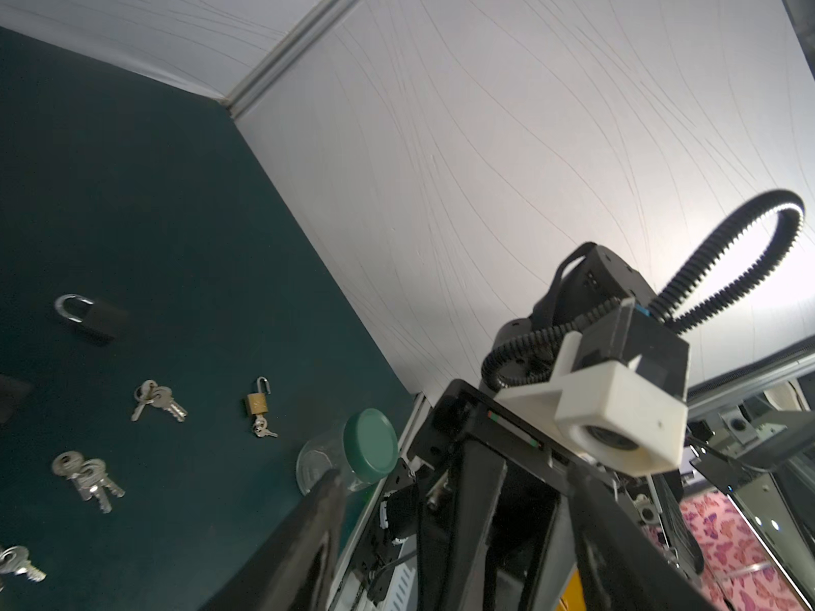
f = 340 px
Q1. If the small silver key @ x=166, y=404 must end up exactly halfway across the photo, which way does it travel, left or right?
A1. right

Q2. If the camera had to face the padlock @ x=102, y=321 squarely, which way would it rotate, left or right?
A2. left

